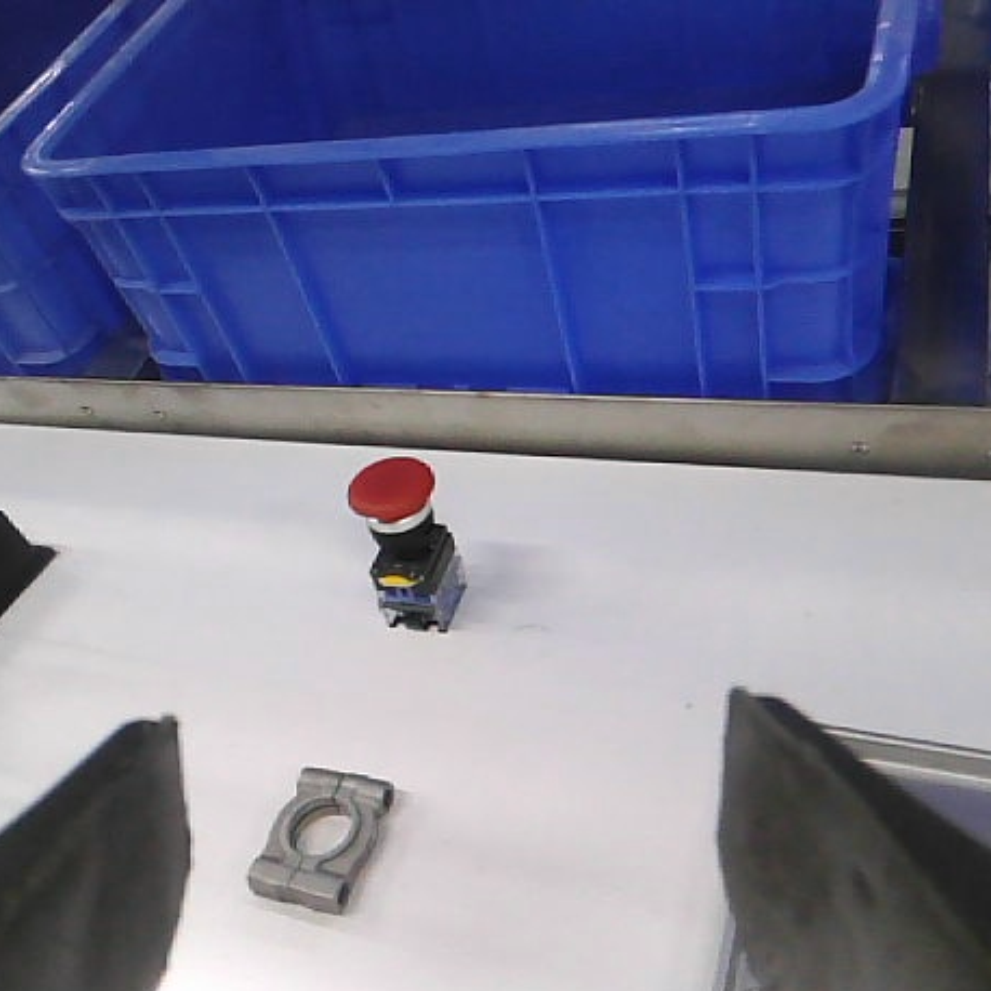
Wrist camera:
Relative to the gripper's fingertips, the clamp is positioned six centimetres to the left, nineteen centimetres down and twenty-two centimetres forward.
